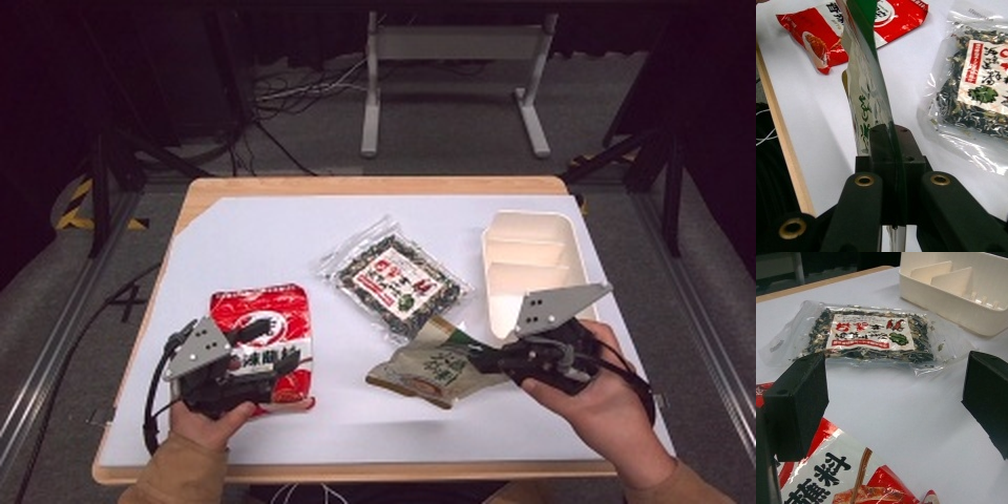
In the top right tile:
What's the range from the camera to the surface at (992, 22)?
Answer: 36.3 cm.
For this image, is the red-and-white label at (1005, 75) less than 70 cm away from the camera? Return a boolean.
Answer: True
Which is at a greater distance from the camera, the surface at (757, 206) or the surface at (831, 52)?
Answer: The surface at (831, 52).
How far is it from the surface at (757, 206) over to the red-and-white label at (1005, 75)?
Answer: 35.2 cm.
